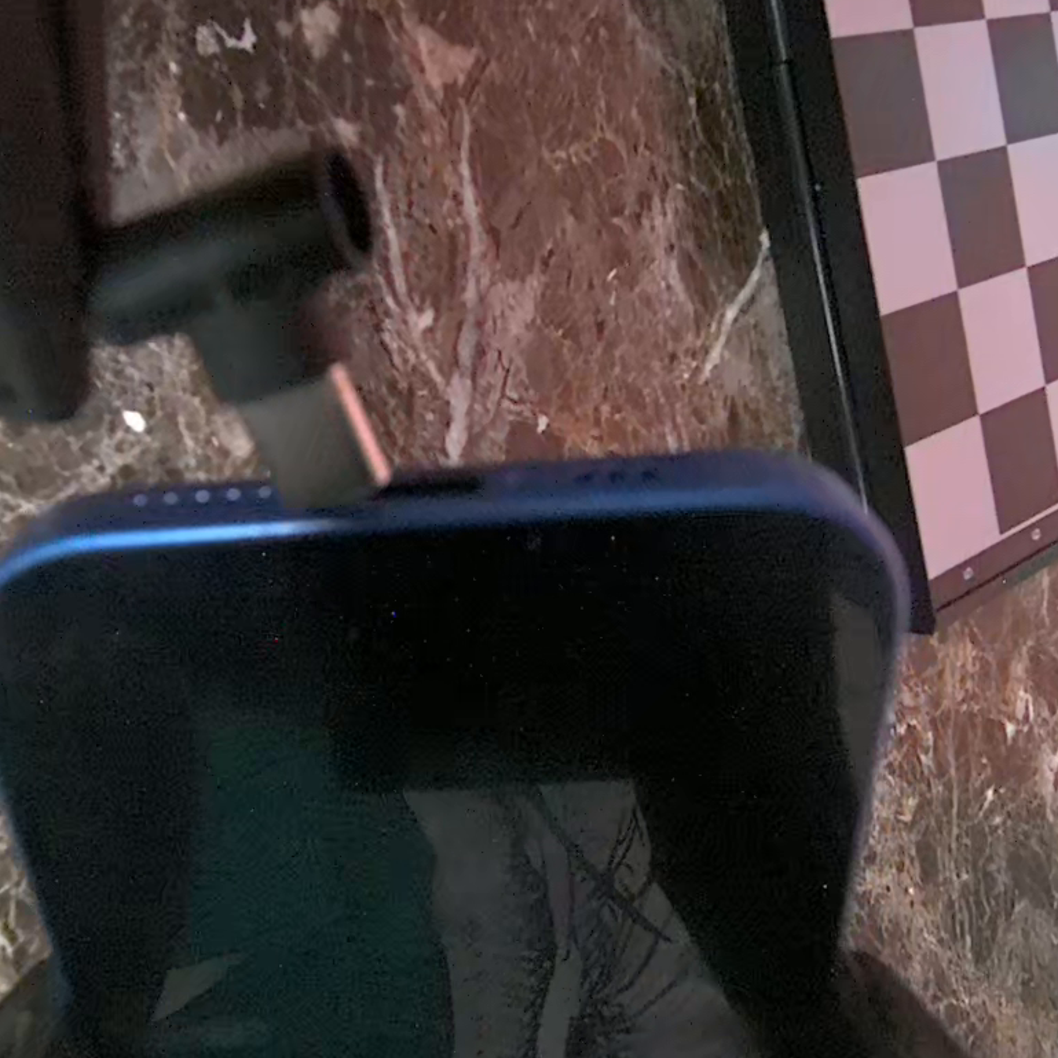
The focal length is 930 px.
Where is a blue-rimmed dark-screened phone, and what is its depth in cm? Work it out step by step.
Pixel: (431, 758)
Opposite edges: (26, 866), (853, 861)
Size in pixels = √((853 − 26)² + (866 − 861)²) = 827 px
True size ≈ 6.7 cm
Distance = focal length × true size ÷ size in pixels = 930 × 6.7 ÷ 827 = 7.5 cm
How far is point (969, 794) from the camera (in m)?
0.291
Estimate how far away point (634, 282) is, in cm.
23.0
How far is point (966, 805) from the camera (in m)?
0.290
